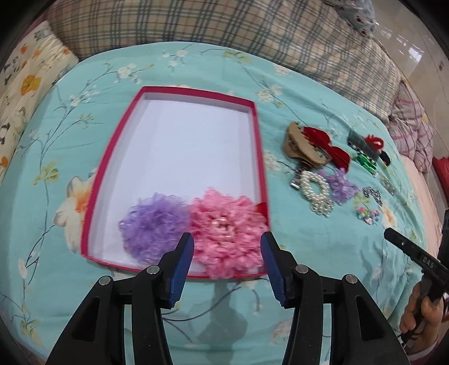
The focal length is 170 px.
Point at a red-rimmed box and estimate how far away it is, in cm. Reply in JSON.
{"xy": [259, 146], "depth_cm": 25.9}
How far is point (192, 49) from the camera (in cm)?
33.3
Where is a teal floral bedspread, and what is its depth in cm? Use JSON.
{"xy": [196, 314], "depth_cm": 14.6}
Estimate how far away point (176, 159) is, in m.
0.23
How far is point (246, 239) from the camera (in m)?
0.18
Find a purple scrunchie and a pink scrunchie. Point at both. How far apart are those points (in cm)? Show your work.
Purple scrunchie: at (153, 222), depth ≈ 17.9 cm
Pink scrunchie: at (227, 233), depth ≈ 17.6 cm
Gap across the image ≈ 8.3 cm
Depth gap = 17.9 - 17.6 = 0.3 cm
Straight-line distance = sqrt(gap across the image^2 + depth gap^2) = sqrt(8.3^2 + 0.3^2) = 8.3 cm
